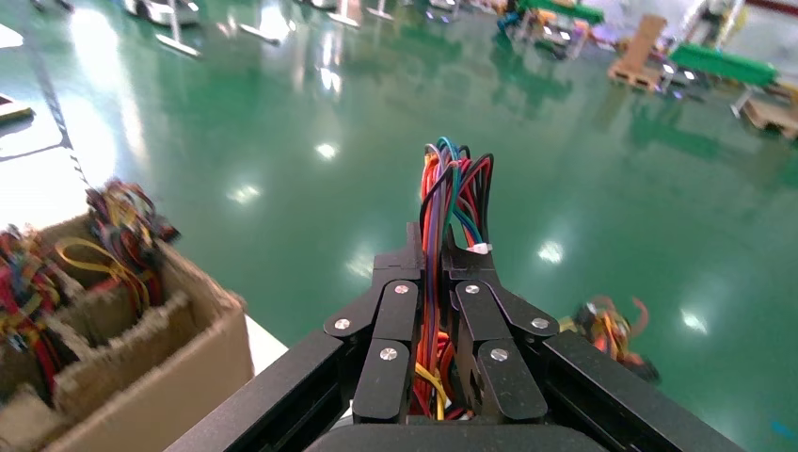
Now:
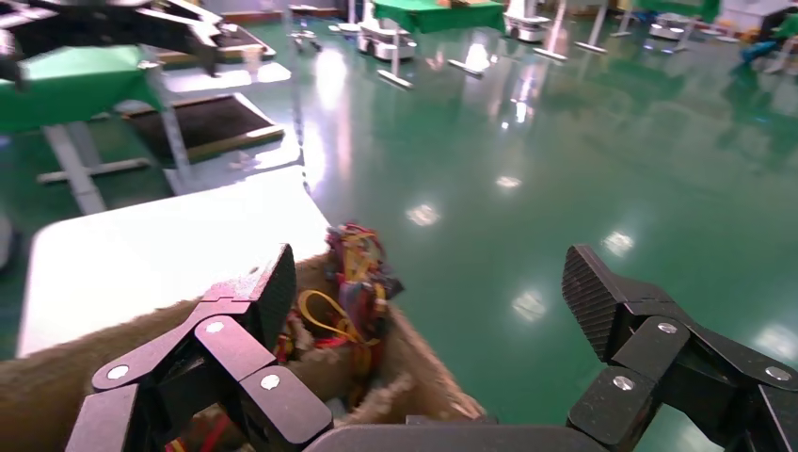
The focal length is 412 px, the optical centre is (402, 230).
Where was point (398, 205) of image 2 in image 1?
[211, 183]
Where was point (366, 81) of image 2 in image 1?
[144, 49]
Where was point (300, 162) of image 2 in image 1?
[65, 145]
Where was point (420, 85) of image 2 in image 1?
[211, 53]
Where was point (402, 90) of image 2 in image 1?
[190, 60]
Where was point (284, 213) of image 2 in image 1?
[53, 198]
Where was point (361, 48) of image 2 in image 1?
[130, 10]
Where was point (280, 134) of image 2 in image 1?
[29, 113]
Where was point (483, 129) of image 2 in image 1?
[290, 98]
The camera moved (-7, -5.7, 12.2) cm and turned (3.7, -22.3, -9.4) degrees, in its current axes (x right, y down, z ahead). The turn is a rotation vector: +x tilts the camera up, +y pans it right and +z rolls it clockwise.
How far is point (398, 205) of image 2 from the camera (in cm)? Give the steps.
In image 1: (211, 183)
Lens distortion: small
With the camera's turn undone = (211, 183) rotated by (-3.7, 22.3, 9.4) degrees = (390, 198)
Parallax in x = 390 - 398 = -8 px, too small to triangulate
Depth by eye: about 209.5 cm
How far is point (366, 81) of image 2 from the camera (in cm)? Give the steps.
In image 1: (144, 49)
Lens distortion: small
With the camera's turn undone = (144, 49) rotated by (-3.7, 22.3, 9.4) degrees = (359, 79)
Parallax in x = 359 - 366 = -7 px, too small to triangulate
Depth by eye: about 349.9 cm
